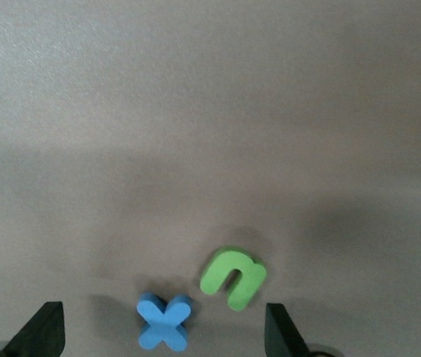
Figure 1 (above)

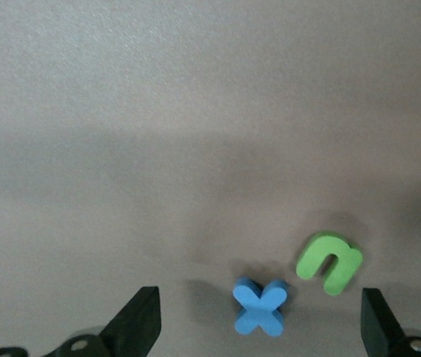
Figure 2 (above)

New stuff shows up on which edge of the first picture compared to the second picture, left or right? right
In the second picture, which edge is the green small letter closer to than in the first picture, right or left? right
